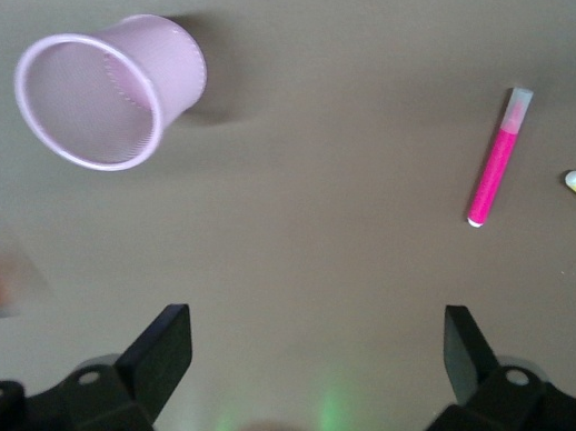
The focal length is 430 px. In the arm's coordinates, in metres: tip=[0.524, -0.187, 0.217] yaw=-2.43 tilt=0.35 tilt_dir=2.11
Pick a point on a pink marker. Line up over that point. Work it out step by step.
Pink marker: at (497, 170)
Going straight down, the gripper lands at: (347, 129)
Error right in the picture ~ 0.130 m
Error up in the picture ~ -0.037 m
Picture right, in the arm's axes = (cos(yaw), sin(yaw)) = (cos(-2.43), sin(-2.43)) = (-0.757, -0.653)
Picture up, in the arm's axes = (-sin(yaw), cos(yaw)) = (0.653, -0.757)
Move = error right * picture right + error up * picture up = 0.130 * (-0.757, -0.653) + (-0.037) * (0.653, -0.757) = (-0.123, -0.057) m
Target = tip + move = (0.524, -0.187) + (-0.123, -0.057) = (0.401, -0.244) m
Length of the move = sqrt((-0.123)**2 + (-0.057)**2) = 0.136 m
Lined up to begin with (within 0.02 m)? 0.136 >= 0.02, so no
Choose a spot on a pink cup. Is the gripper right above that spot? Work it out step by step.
Pink cup: at (102, 92)
Going straight down, the gripper lands at: (347, 129)
Error right in the picture ~ -0.192 m
Error up in the picture ~ 0.043 m
Picture right, in the arm's axes = (cos(yaw), sin(yaw)) = (cos(-2.43), sin(-2.43)) = (-0.757, -0.653)
Picture up, in the arm's axes = (-sin(yaw), cos(yaw)) = (0.653, -0.757)
Move = error right * picture right + error up * picture up = -0.192 * (-0.757, -0.653) + 0.043 * (0.653, -0.757) = (0.173, 0.093) m
Target = tip + move = (0.524, -0.187) + (0.173, 0.093) = (0.697, -0.094) m
Length of the move = sqrt(0.173**2 + 0.093**2) = 0.196 m
Lined up (within 0.02 m)? 0.196 >= 0.02, so no
